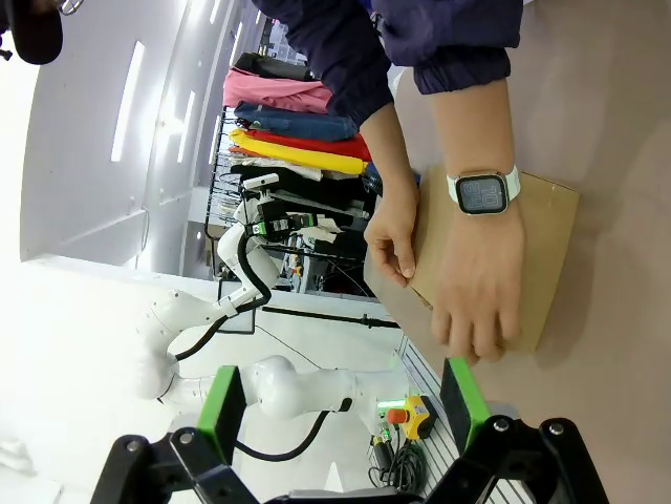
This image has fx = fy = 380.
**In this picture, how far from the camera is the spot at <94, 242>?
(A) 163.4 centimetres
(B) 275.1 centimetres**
B

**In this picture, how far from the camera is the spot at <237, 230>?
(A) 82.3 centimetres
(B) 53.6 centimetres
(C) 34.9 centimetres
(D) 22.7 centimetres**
A

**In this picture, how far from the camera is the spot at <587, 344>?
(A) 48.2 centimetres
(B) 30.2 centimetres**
B

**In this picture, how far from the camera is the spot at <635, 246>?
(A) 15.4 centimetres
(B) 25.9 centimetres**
B

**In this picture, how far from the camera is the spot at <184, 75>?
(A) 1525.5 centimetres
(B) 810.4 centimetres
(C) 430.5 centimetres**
C

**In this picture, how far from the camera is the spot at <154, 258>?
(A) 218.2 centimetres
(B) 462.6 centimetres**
B

